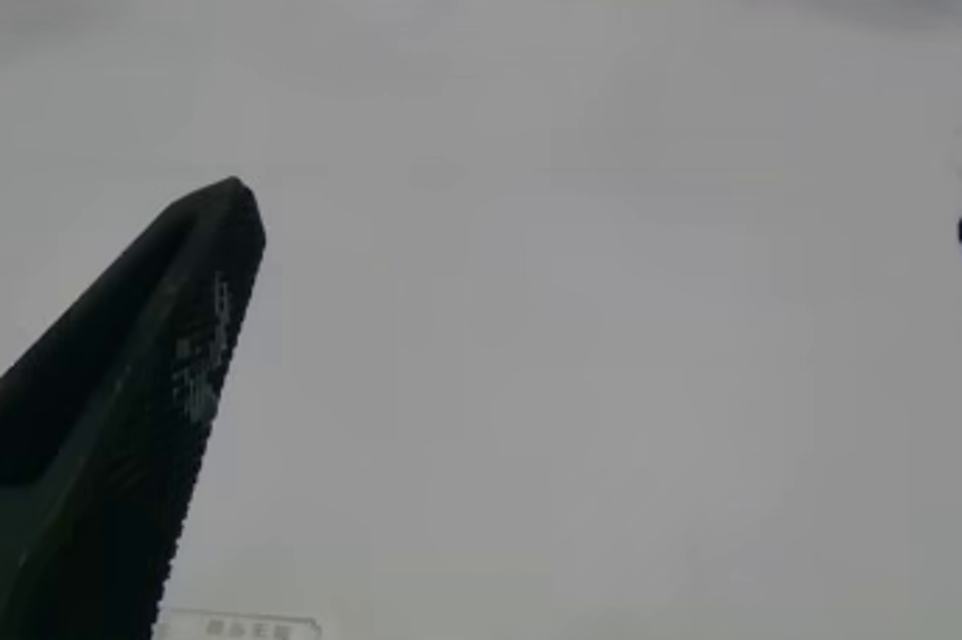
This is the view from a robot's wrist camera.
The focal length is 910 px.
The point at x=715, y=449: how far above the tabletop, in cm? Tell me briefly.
Relative to the tabletop, the height of the point at x=715, y=449 is 0.0 centimetres.
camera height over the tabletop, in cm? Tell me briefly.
The camera is 22.5 centimetres above the tabletop.
